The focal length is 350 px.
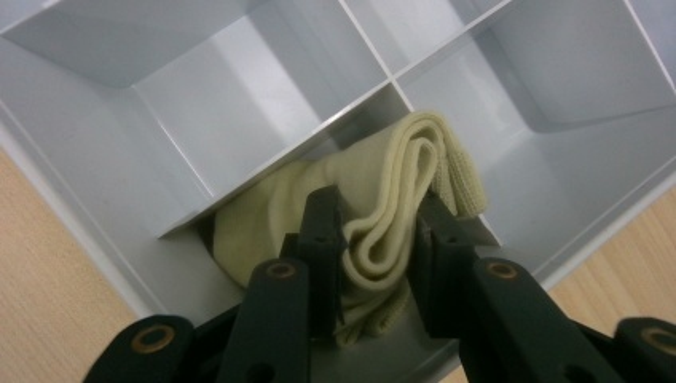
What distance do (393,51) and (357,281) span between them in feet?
0.378

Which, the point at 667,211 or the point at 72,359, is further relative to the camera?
the point at 667,211

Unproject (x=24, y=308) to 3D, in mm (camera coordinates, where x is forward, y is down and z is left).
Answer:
(136, 46, 123)

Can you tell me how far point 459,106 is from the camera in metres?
0.161

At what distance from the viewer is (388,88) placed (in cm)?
9.9

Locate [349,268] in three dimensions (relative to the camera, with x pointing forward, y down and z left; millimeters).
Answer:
(77, 17, -3)

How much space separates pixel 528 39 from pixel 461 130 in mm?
45

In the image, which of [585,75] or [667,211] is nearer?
[585,75]

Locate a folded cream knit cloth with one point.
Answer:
(383, 198)

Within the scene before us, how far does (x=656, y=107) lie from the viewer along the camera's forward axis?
119 mm

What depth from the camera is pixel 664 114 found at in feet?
0.376

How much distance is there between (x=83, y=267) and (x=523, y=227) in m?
0.194

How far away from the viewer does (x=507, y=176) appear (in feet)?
0.540

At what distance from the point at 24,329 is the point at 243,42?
0.473 feet

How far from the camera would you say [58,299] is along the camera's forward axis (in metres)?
0.138

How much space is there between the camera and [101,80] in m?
0.123

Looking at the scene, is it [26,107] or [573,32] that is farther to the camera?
[573,32]

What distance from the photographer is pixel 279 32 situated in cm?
14.5
